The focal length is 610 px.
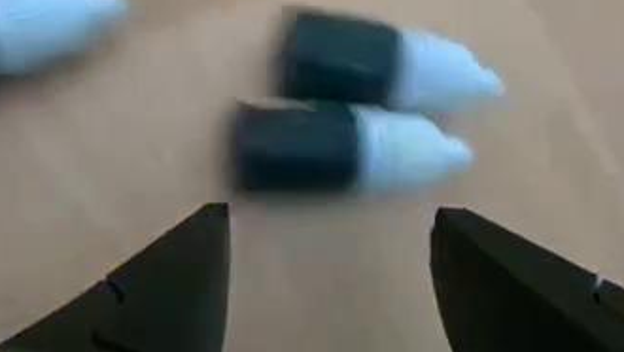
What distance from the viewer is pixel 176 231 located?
9.2 centimetres

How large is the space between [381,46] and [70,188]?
70 mm

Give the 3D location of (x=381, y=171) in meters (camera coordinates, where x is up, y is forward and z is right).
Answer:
(0.001, 0.122, 0.013)

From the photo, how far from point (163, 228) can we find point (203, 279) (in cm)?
4.6

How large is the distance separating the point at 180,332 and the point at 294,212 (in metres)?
0.062

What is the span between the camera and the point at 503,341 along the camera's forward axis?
8.3 centimetres

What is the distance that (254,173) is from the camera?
0.382ft

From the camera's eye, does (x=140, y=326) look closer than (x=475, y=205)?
Yes

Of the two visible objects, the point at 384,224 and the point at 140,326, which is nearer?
the point at 140,326

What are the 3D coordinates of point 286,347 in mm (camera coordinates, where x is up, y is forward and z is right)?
(-34, 127, -5)

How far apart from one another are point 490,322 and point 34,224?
8.6 centimetres

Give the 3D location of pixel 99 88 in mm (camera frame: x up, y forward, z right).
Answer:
(19, 126, -45)

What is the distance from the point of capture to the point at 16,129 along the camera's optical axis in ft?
0.395

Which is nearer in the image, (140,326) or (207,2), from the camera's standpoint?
(140,326)

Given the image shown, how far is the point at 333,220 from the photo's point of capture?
0.134 metres

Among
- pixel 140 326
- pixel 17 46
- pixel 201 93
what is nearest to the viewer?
pixel 140 326

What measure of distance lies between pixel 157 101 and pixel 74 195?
0.085 ft

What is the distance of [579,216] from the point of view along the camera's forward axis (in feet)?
0.489

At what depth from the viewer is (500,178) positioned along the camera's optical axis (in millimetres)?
146

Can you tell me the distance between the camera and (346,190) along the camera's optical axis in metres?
0.122

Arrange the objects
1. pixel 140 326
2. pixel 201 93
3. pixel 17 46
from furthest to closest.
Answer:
pixel 201 93 > pixel 17 46 > pixel 140 326

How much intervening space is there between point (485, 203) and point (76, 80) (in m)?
0.095

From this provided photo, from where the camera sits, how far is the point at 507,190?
146 mm
